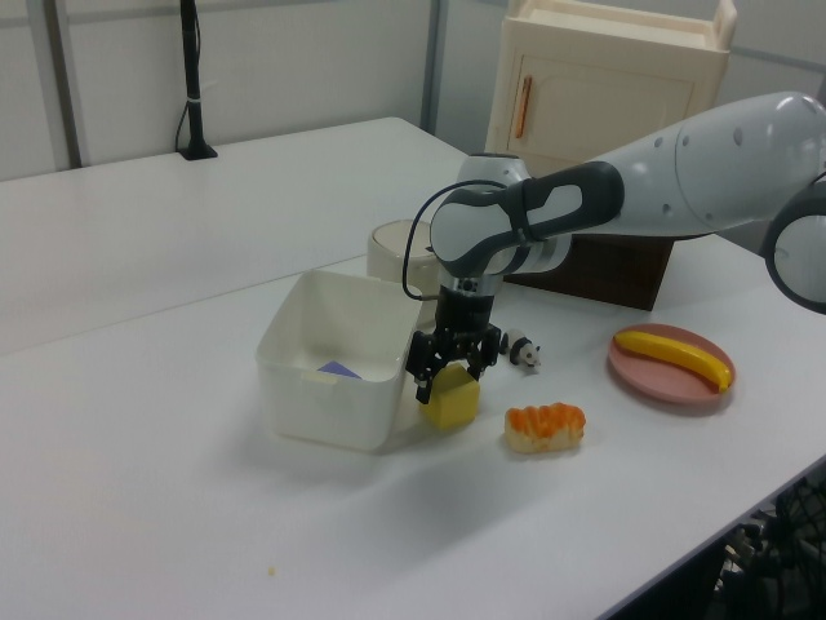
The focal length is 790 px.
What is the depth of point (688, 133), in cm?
70.4
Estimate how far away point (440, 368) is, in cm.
106.1
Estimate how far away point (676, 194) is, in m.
0.71
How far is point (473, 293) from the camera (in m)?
1.03
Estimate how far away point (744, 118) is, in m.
0.66
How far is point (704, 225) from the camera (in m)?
0.72
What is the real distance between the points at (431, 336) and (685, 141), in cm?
44.8
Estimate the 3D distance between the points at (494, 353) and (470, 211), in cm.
32.0
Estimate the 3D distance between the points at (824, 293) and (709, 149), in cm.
16.6
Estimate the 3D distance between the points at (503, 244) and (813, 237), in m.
0.32
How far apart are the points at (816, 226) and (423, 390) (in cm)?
59.5
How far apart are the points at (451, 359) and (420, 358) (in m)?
0.05
